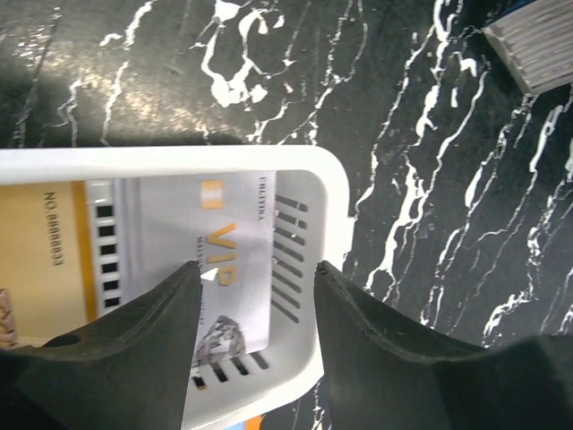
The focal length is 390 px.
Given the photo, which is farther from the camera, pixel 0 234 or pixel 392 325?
pixel 0 234

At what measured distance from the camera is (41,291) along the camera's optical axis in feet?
0.398

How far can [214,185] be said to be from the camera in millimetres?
147

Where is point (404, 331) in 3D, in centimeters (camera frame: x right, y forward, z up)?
(2.5, 8.3, -2.4)

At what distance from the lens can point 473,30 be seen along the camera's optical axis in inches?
9.00

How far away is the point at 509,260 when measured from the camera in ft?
1.026

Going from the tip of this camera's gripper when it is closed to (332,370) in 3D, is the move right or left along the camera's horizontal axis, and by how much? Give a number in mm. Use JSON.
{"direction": "right", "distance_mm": 25}

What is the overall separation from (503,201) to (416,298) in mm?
99

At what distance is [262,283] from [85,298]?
0.073m

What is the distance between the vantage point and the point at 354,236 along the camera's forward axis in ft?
0.712

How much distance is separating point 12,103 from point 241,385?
13.6cm

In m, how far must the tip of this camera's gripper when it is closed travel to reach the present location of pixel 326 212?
0.034

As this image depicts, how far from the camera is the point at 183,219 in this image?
144mm

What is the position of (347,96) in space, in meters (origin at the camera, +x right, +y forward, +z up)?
(0.030, 0.192, 0.058)

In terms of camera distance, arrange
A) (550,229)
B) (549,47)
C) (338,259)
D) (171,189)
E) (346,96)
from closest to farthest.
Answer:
1. (171,189)
2. (338,259)
3. (346,96)
4. (549,47)
5. (550,229)

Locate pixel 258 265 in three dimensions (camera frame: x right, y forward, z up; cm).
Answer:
(-1.2, 16.8, -2.2)

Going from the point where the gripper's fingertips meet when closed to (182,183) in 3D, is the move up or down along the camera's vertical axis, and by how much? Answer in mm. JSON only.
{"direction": "up", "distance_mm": 32}

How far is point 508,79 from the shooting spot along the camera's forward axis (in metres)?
0.257

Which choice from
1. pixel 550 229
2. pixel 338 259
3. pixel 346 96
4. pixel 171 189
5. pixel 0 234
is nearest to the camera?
pixel 0 234

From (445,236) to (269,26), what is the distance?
175 millimetres

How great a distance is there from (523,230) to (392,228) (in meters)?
0.146

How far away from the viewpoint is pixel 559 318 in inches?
15.37

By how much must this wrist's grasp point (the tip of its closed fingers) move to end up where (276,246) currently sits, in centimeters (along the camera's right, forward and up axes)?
(0.7, 2.1, 0.7)

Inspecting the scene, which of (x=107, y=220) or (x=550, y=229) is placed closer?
(x=107, y=220)

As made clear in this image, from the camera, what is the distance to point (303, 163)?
0.137m

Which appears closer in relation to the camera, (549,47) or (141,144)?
(141,144)

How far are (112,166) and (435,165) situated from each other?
193mm
